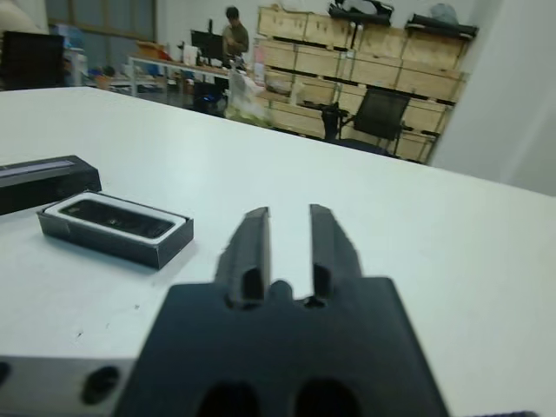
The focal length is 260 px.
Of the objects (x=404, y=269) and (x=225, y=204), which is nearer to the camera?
(x=404, y=269)

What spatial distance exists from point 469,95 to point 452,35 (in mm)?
633

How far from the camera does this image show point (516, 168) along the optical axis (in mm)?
2152

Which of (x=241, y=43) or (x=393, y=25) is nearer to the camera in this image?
(x=393, y=25)

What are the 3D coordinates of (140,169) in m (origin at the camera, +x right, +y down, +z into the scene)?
(-0.198, -0.072, 0.347)

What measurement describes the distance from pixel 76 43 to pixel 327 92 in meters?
3.553

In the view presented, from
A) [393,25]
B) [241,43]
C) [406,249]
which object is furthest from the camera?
[241,43]

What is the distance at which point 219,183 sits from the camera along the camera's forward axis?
0.349 meters

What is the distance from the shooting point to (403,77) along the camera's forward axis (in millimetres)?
2319

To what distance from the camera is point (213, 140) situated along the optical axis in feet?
1.707

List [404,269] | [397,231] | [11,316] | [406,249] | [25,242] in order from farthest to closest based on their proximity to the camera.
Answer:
[397,231]
[406,249]
[404,269]
[25,242]
[11,316]

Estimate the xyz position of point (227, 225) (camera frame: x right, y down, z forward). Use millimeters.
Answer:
(-62, 2, 266)

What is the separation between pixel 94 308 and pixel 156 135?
1.359 feet

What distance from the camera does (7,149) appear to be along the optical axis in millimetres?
328

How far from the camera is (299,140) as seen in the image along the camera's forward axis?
2.120ft

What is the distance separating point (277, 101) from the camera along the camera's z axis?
261.4 centimetres

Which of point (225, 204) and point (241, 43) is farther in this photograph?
point (241, 43)

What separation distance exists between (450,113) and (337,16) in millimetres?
1407

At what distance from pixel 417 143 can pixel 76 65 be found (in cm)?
406.1

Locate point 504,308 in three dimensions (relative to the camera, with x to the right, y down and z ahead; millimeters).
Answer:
(195, 77, 229)

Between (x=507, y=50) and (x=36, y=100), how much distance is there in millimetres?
2864

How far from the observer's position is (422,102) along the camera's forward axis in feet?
7.715

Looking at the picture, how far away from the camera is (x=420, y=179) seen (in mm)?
534
